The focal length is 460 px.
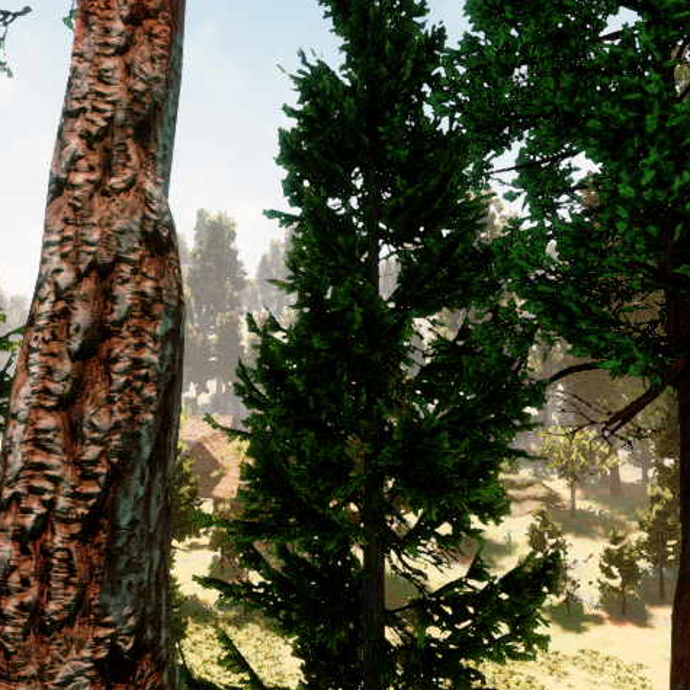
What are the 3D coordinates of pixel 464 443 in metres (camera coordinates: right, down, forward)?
(2.24, 1.85, 8.82)

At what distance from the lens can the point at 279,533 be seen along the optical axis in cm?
855

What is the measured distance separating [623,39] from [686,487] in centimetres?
880

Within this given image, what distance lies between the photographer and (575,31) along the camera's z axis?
1013 cm

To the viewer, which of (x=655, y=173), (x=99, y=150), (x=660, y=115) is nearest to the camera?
(x=99, y=150)

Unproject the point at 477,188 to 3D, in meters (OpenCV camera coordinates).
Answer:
(4.07, -4.85, 14.26)

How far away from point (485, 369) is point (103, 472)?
7558mm

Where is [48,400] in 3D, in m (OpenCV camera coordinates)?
(-2.37, 0.44, 3.72)

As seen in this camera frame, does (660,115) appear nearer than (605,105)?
Yes

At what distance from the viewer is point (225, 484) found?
54756 millimetres

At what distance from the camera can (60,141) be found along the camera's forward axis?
14.7ft

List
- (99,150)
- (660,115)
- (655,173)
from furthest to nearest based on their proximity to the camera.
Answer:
(660,115) > (655,173) > (99,150)

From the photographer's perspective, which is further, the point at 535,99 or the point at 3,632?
the point at 535,99

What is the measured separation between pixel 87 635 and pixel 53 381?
196 cm

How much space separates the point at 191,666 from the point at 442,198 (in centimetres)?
2799

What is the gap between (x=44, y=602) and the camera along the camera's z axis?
3.47 meters

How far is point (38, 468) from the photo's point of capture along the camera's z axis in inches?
143

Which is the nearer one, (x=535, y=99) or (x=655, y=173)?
(x=655, y=173)

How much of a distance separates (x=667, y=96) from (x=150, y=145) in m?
6.67

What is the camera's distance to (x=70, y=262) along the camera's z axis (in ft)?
13.2

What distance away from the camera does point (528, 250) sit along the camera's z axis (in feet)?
21.4

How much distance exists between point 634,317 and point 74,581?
203ft

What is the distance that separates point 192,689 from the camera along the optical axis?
9129 mm
